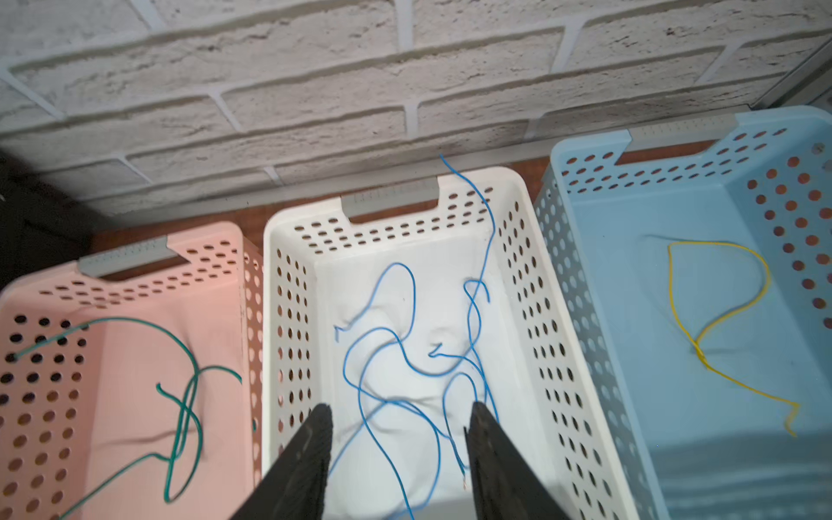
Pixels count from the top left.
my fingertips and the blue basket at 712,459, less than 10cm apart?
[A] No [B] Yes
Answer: [A] No
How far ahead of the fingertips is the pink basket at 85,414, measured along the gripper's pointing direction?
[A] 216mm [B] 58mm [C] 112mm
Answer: [C] 112mm
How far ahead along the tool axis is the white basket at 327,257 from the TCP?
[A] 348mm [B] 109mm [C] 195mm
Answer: [C] 195mm
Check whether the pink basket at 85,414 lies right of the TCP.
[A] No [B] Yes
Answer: [A] No
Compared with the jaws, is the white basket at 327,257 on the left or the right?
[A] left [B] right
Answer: [A] left
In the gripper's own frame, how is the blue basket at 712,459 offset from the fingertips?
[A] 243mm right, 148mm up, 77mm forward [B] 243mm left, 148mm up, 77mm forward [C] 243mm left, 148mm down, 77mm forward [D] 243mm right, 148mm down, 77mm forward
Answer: [D] 243mm right, 148mm down, 77mm forward
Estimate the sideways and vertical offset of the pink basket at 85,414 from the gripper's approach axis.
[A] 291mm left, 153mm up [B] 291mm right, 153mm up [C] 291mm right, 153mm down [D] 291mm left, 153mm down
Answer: [D] 291mm left, 153mm down
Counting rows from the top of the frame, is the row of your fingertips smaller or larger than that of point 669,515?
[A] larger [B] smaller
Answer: [B] smaller
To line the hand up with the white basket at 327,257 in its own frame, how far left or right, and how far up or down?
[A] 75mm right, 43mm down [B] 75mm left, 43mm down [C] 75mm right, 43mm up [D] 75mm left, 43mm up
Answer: [B] 75mm left, 43mm down
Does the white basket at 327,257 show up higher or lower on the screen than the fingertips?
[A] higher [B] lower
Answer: [A] higher
